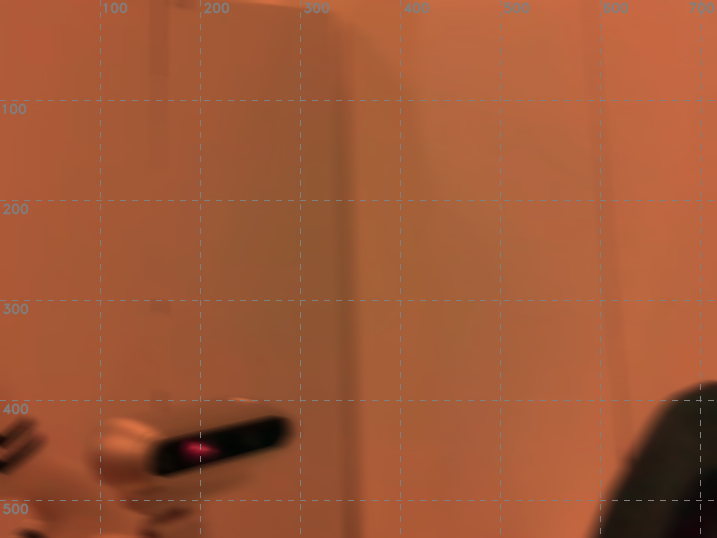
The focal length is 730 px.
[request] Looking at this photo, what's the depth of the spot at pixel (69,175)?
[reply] 1.25 metres.
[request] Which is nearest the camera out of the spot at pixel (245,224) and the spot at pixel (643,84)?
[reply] The spot at pixel (643,84).
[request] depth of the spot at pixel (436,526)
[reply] 1.02 metres.
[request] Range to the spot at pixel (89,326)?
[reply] 1.22 metres.
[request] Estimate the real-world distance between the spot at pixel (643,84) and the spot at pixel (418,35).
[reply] 0.48 metres.
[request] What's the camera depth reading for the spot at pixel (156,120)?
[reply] 1.31 metres.
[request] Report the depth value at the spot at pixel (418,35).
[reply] 1.05 metres.
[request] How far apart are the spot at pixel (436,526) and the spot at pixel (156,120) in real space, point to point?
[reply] 0.82 metres.
